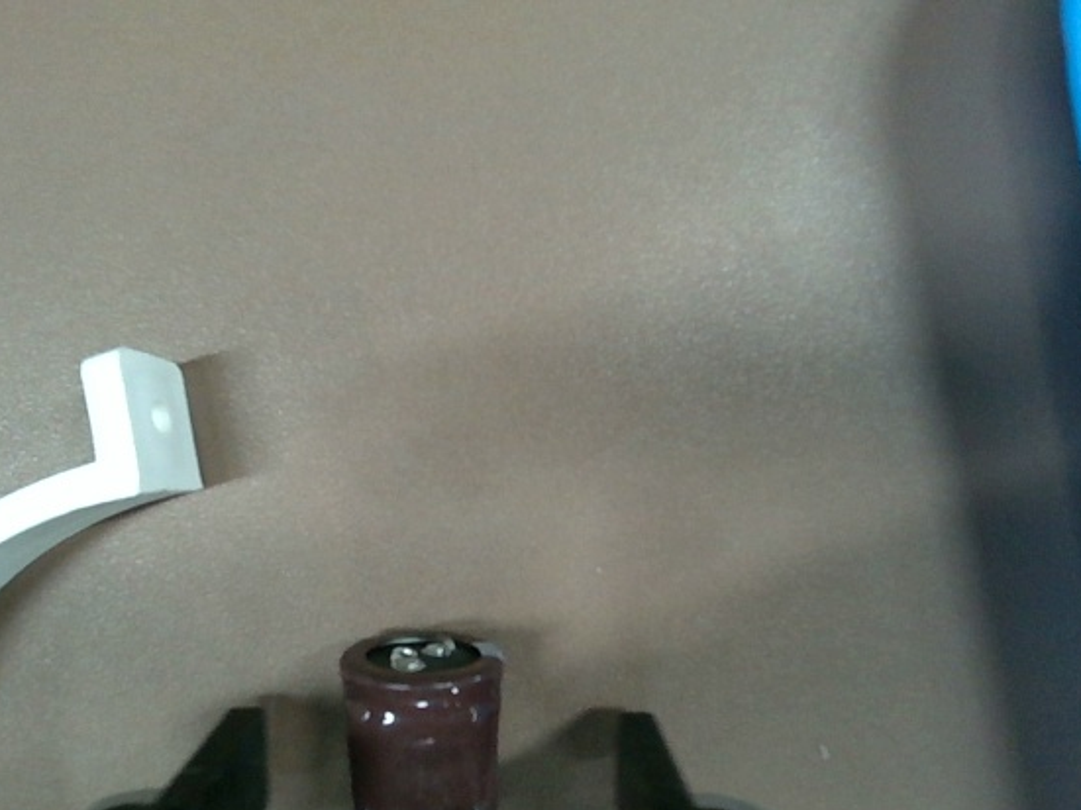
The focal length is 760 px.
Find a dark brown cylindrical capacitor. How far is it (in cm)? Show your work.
Location: (422, 695)
Endpoints: (352, 786), (495, 786)
Span in pixels = 495 − 352 = 143 px
True span ≈ 2.6 cm
Depth = focal length × true span / span in pixels = 760 × 2.6 / 143 = 13.8 cm
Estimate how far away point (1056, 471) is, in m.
0.152
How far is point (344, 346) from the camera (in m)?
0.150
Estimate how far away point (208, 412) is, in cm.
15.0
